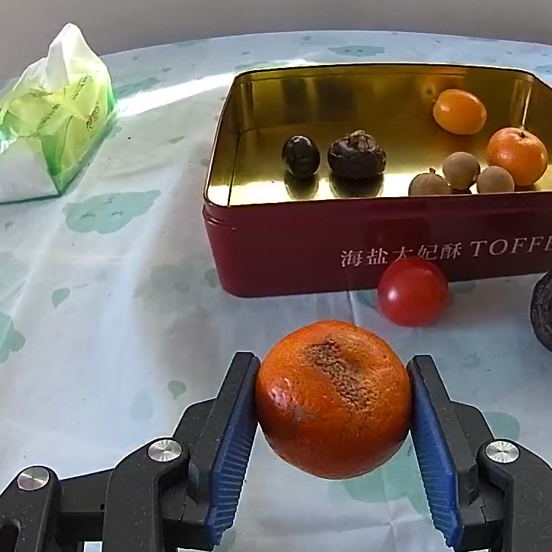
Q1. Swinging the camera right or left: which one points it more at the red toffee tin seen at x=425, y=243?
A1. right

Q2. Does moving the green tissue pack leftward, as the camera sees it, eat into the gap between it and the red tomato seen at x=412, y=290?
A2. no

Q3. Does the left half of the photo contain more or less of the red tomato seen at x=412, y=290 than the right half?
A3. less

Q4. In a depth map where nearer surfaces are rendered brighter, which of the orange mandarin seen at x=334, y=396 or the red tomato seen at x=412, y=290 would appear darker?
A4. the red tomato

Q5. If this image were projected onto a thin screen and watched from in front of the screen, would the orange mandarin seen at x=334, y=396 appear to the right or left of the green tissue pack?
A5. right

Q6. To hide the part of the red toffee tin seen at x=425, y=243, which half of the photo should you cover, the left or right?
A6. right

